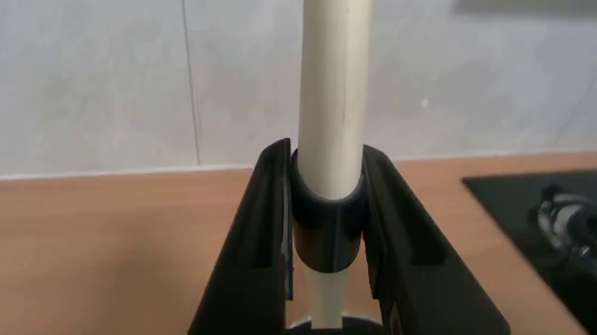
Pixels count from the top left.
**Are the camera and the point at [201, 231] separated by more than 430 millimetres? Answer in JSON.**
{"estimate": true}

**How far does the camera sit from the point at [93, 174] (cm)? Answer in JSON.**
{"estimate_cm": 63.9}

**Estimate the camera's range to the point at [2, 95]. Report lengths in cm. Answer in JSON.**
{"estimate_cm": 52.8}

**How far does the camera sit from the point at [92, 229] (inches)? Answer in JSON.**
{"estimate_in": 20.5}

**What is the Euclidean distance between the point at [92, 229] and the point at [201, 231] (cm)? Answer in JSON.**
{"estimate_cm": 15.5}

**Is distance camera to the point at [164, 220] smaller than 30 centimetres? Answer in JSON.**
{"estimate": false}

